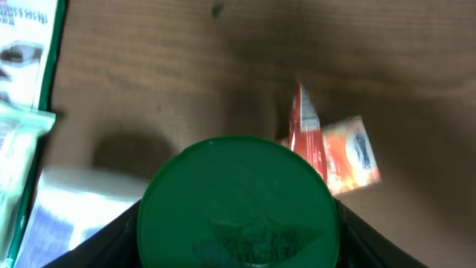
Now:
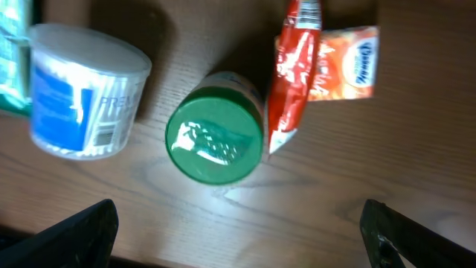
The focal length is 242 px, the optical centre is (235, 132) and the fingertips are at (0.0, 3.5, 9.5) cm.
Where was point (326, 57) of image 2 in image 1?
[330, 152]
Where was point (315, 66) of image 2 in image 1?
[326, 163]
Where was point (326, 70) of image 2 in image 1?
[333, 164]
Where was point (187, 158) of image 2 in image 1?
out of view
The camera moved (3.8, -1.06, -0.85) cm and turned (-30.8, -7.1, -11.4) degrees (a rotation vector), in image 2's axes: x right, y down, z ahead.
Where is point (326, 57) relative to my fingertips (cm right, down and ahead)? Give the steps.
Same point in image 1: (330, 152)
Lens distortion: small
Without the rotation = (330, 152) rotated by (30.8, 7.1, 11.4) degrees = (385, 38)
Disparity in x = 385 - 326 = 59 px
Pixels from centre = 385 - 235 = 150 px
Depth = (focal length * move right - pixels from centre * move ahead) / disparity = (242 * 3.8 - 150 * (-0.85)) / 59 = (919.6 - (-127.5)) / 59 = 1047.1 / 59 = 17.7 cm
Right of the camera = (x - centre x) * depth / focal length = (326 - 235) * 17.7 / 242 = 6.7 cm
Down from the camera = (y - centre y) * depth / focal length = (57 - 132) * 17.7 / 242 = -5.5 cm
From the fingertips = (right, down, depth) - fingertips = (6.7, -5.5, 17.7) - (0.0, 3.5, 9.5) = (6.7, -9.0, 8.2) cm
If I closed now, would that point be between the fingertips? no
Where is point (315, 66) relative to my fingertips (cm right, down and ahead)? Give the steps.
Same point in image 1: (326, 163)
Lens distortion: small
Without the rotation = (326, 163) rotated by (30.8, 7.1, 11.4) degrees = (374, 49)
Disparity in x = 374 - 315 = 59 px
Pixels from centre = 374 - 235 = 139 px
Depth = (focal length * move right - pixels from centre * move ahead) / disparity = (242 * 3.8 - 139 * (-0.85)) / 59 = (919.6 - (-118.15)) / 59 = 1037.75 / 59 = 17.6 cm
Right of the camera = (x - centre x) * depth / focal length = (315 - 235) * 17.6 / 242 = 5.8 cm
Down from the camera = (y - centre y) * depth / focal length = (66 - 132) * 17.6 / 242 = -4.8 cm
From the fingertips = (right, down, depth) - fingertips = (5.8, -4.8, 17.6) - (0.0, 3.5, 9.5) = (5.8, -8.3, 8.1) cm
If I closed now, would that point be between the fingertips? no
